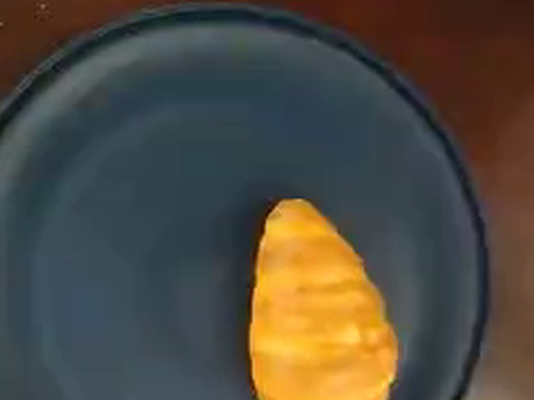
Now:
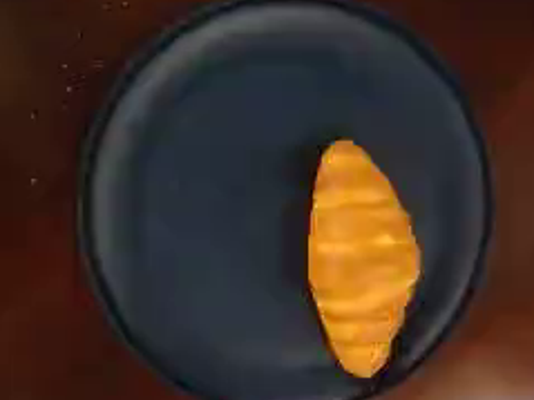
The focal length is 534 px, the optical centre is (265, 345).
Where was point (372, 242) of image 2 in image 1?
[334, 336]
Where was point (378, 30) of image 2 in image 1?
[335, 55]
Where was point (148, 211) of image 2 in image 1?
[39, 291]
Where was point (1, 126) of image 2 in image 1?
out of view
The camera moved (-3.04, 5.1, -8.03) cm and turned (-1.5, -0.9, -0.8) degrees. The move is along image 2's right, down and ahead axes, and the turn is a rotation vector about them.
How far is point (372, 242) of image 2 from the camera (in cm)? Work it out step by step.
In image 1: (334, 336)
Lens distortion: small
Without the rotation = (334, 336) rotated by (1.5, 0.9, 0.8) degrees = (343, 323)
Parallax in y = 323 - 242 = 81 px
Pixels from centre = 323 - 345 = -22 px
Depth = (focal length * move down - pixels from centre * move ahead) / parallax = (534 * 5.1 - (-22) * (-8.03)) / 81 = (2723.4 - 176.66) / 81 = 2546.74 / 81 = 31.4 cm
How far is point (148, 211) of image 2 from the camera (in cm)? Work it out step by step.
In image 1: (39, 291)
Lens distortion: small
Without the rotation = (39, 291) rotated by (1.5, 0.9, 0.8) degrees = (49, 274)
Parallax in x = 49 - 148 = -99 px
Pixels from centre = 49 - 265 = -216 px
Depth = (focal length * move right - pixels from centre * move ahead) / parallax = (534 * (-3.04) - (-216) * (-8.03)) / (-99) = (-1623.36 - 1734.48) / (-99) = -3357.84 / (-99) = 33.9 cm
